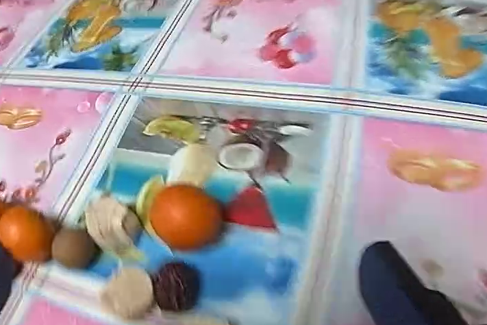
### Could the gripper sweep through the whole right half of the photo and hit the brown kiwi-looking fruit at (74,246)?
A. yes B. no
B

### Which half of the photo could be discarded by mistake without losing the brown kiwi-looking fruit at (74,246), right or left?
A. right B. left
A

